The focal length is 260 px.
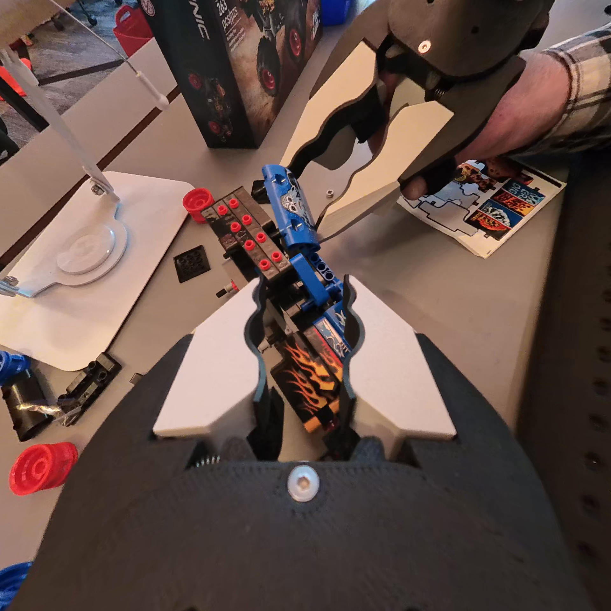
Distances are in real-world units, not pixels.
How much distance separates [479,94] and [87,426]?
13.40 inches

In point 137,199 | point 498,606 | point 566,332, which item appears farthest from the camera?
point 137,199

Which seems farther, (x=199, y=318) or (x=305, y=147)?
(x=199, y=318)

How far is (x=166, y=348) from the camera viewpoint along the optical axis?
0.734 ft

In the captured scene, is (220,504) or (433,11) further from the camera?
(433,11)

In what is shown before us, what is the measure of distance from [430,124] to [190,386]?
0.17 metres

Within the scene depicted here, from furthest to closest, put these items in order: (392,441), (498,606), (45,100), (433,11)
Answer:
(45,100) → (433,11) → (392,441) → (498,606)

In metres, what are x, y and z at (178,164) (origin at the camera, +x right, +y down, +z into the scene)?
(-0.159, -0.178, 0.322)

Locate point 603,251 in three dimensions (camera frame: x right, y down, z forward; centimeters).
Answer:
(21.6, -3.9, 18.5)

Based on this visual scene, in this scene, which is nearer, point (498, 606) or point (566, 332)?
point (498, 606)

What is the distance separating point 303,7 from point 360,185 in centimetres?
35.3

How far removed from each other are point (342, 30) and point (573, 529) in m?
0.61

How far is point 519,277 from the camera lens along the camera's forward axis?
20.6 cm

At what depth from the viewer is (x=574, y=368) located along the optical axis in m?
0.16

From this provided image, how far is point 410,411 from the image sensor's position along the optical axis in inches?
2.61

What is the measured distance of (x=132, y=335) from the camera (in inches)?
9.18

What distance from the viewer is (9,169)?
14.52 inches

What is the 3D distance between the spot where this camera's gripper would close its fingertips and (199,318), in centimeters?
12.7

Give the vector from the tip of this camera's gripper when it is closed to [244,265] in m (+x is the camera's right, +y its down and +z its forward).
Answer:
(-0.038, -0.009, 0.010)

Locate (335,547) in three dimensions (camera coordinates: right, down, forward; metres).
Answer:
(0.005, 0.039, 0.041)

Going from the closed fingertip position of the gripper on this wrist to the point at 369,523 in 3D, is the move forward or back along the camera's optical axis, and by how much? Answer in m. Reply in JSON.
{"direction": "back", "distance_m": 0.108}

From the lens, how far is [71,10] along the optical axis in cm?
261.9

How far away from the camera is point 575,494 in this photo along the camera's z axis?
136 millimetres

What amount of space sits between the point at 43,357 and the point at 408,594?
0.32 m

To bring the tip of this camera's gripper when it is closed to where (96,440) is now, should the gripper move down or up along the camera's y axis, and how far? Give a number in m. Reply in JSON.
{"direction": "down", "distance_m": 0.047}

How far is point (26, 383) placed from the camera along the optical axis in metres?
0.22

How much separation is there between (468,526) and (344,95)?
0.20 m
